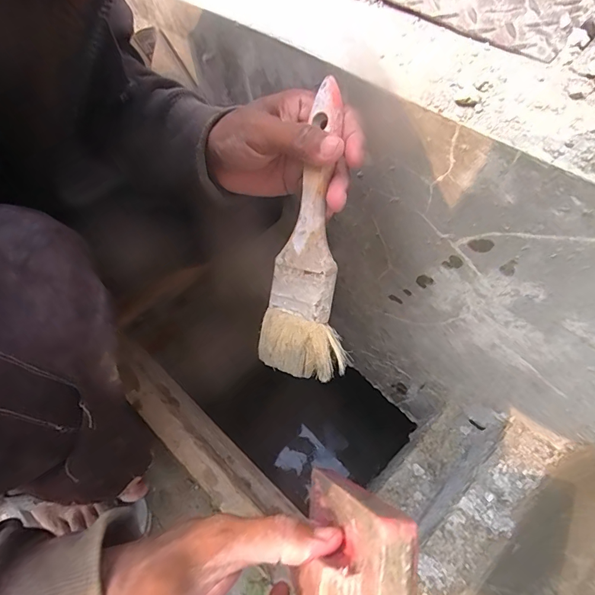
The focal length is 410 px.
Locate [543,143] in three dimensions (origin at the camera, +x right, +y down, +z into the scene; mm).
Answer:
(143, -90, 237)

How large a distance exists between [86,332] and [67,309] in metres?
0.014

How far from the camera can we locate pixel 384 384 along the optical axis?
2.190 ft

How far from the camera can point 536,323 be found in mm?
321

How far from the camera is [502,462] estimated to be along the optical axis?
42.4 centimetres

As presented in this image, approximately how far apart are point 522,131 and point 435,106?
0.054 metres

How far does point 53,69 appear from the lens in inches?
11.21

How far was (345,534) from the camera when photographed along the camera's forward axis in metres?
0.202

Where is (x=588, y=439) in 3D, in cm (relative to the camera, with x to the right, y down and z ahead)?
(26.0, 12.7, 36.6)

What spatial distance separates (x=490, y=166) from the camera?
25.8 cm

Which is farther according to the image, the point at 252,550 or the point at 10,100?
the point at 10,100

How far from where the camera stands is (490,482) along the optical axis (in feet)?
1.373

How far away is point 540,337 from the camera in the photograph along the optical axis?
32.9cm

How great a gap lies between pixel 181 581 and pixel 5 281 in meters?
0.153

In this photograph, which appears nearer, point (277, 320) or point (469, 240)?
point (277, 320)

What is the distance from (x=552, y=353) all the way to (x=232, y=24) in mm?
387

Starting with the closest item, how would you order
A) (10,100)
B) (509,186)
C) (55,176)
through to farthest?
(509,186)
(10,100)
(55,176)

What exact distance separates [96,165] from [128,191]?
32 mm

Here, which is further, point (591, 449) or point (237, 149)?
point (591, 449)

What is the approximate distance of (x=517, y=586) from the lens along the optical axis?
31.8 cm

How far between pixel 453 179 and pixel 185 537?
0.905 feet

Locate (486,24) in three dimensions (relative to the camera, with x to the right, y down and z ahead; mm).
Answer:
(136, -197, 295)

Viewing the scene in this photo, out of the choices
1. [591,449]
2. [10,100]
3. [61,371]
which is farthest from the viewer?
[591,449]
